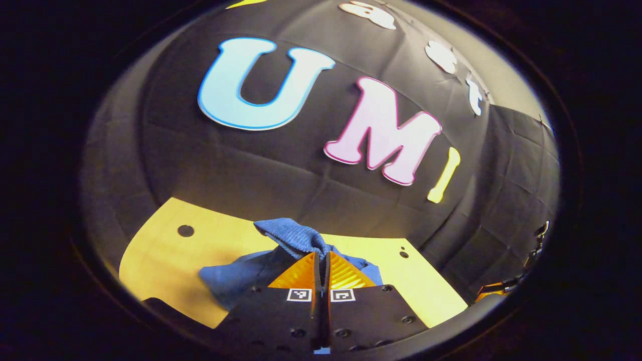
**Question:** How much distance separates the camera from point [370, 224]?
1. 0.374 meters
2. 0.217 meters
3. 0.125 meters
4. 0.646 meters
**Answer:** 4

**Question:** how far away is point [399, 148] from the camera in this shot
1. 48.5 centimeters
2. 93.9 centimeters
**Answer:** 1

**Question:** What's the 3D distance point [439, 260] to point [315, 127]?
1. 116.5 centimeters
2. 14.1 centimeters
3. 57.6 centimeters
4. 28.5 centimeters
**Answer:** 1

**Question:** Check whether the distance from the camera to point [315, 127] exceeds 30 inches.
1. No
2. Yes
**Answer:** 1

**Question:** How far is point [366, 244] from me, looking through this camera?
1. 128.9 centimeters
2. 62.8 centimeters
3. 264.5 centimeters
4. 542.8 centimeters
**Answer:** 2

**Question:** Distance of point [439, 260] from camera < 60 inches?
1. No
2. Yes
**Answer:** 2

